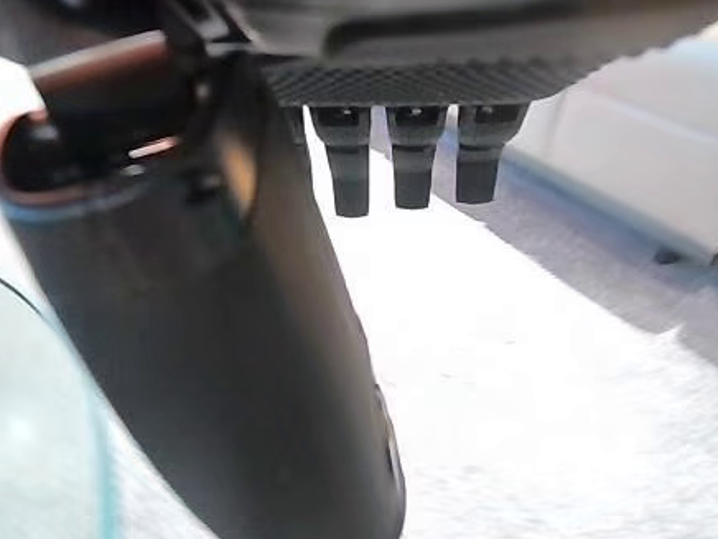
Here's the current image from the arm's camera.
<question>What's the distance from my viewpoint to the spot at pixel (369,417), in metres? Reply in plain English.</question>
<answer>The estimated depth of the spot at pixel (369,417) from the camera is 0.089 metres.</answer>
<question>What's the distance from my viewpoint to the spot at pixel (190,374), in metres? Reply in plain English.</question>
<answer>The estimated depth of the spot at pixel (190,374) from the camera is 0.067 metres.</answer>
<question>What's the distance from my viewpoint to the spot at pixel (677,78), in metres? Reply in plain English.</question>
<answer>The estimated depth of the spot at pixel (677,78) from the camera is 0.577 metres.</answer>
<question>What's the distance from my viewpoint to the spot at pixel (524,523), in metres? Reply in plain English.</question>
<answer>The estimated depth of the spot at pixel (524,523) from the camera is 0.478 metres.</answer>
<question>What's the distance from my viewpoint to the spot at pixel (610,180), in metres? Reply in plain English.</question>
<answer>The estimated depth of the spot at pixel (610,180) from the camera is 0.719 metres.</answer>
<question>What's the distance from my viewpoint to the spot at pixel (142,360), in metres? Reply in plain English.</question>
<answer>The estimated depth of the spot at pixel (142,360) from the camera is 0.064 metres.</answer>
